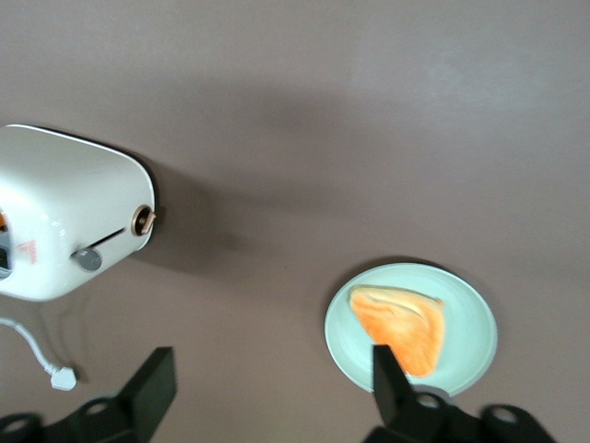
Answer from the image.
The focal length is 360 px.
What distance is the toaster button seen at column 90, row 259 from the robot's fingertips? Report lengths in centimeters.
About 25.9 cm straight-line.
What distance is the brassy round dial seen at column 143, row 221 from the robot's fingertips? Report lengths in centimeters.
About 32.8 cm straight-line.
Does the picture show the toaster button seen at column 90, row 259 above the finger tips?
Yes.
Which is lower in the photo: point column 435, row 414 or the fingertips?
Point column 435, row 414 is lower in the photo.
